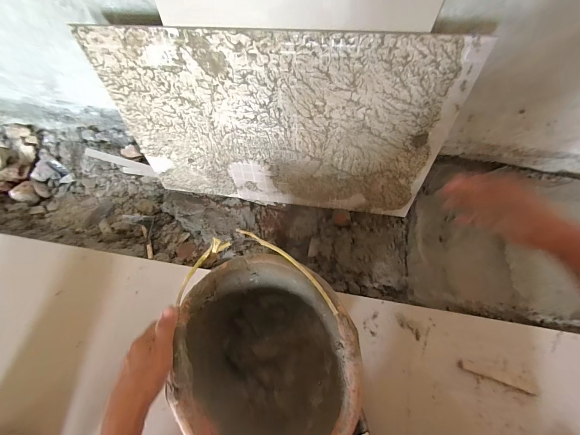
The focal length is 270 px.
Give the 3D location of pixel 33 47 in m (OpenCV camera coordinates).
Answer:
(-0.515, -0.340, 0.540)

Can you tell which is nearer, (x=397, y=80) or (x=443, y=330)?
(x=397, y=80)

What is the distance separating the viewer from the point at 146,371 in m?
0.308

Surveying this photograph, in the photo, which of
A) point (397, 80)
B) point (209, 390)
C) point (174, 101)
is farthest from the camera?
point (174, 101)

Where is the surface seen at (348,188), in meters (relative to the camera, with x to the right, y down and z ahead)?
(0.126, -0.062, 0.581)

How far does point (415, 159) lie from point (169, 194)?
0.602 metres

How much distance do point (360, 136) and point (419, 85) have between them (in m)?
0.115

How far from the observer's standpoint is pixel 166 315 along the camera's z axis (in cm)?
34.9

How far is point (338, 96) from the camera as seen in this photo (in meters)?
0.422

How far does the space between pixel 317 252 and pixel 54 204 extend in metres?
0.734

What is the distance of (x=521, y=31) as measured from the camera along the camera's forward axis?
1.239ft

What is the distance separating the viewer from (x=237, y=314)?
1.761 ft

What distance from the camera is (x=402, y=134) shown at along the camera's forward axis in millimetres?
457

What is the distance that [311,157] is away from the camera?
0.530m

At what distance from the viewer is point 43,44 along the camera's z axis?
0.528 meters

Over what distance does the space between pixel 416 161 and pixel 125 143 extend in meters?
0.757

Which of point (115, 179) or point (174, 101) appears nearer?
point (174, 101)

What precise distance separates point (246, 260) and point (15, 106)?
85.9 cm

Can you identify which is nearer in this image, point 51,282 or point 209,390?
point 209,390

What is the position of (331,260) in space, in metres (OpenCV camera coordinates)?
(0.094, 0.098, 0.611)

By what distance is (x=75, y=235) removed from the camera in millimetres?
670

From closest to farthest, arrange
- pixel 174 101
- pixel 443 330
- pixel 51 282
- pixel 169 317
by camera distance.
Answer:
pixel 169 317, pixel 174 101, pixel 443 330, pixel 51 282

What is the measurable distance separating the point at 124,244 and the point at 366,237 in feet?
1.913
